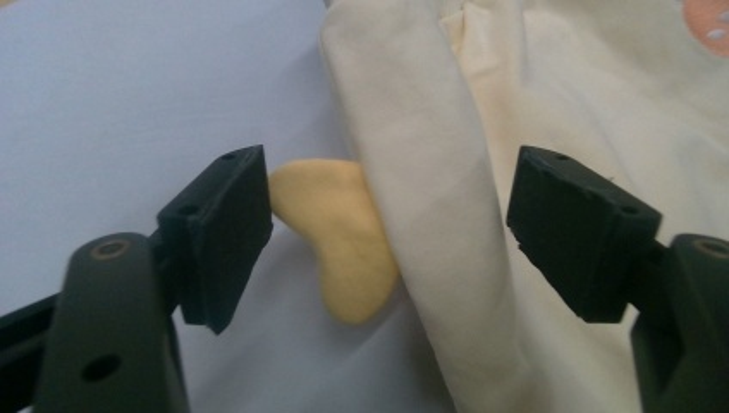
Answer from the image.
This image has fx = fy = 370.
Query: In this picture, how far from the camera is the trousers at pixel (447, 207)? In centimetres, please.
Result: 9.5 centimetres
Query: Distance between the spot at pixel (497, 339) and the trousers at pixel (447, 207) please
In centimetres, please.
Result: 3.5 centimetres
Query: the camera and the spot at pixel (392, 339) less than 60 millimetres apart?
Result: Nope
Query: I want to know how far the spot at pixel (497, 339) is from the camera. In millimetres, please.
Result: 92 millimetres
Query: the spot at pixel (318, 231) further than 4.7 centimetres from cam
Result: Yep
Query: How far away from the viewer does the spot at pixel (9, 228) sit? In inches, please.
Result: 4.8 inches
